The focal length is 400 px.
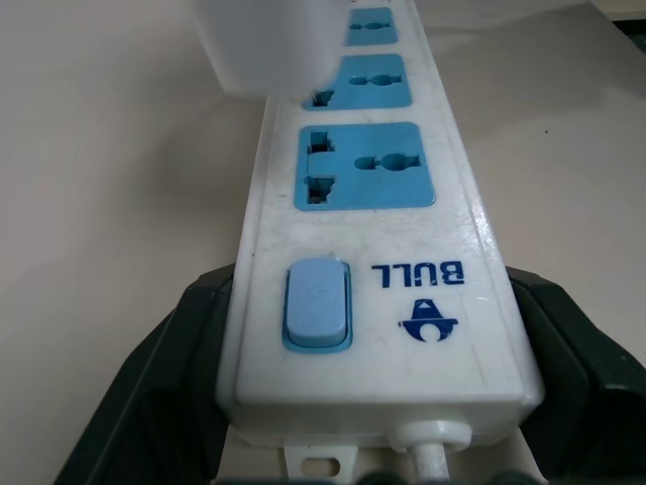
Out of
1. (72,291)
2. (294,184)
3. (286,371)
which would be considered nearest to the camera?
(286,371)

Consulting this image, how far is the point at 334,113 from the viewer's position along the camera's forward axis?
0.368ft

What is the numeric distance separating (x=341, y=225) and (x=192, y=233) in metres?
0.065

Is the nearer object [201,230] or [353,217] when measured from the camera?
[353,217]

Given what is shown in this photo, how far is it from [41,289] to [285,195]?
8.6 cm

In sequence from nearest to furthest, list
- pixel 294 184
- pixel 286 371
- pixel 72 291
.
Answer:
pixel 286 371, pixel 294 184, pixel 72 291

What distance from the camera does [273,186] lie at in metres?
0.096

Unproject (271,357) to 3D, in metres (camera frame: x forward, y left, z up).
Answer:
(0.069, 0.009, -0.020)

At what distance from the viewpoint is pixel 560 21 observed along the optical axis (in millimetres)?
214

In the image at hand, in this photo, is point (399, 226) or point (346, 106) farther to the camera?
point (346, 106)

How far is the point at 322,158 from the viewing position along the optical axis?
0.100 meters

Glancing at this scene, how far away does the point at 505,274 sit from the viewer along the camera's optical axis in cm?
7.7

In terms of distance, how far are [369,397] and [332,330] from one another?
0.012 metres

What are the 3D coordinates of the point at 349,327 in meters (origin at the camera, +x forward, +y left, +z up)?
(0.072, -0.005, -0.015)

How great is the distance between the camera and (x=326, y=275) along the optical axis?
76 millimetres

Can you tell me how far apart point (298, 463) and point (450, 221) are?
62 mm

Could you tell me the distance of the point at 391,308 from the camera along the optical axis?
7.4cm

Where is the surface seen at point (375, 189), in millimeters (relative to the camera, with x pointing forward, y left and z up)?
(93, -12, 13)

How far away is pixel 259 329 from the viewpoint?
72mm

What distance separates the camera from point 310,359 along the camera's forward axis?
0.069m

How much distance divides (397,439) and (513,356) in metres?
0.026

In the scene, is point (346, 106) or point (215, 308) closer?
point (215, 308)
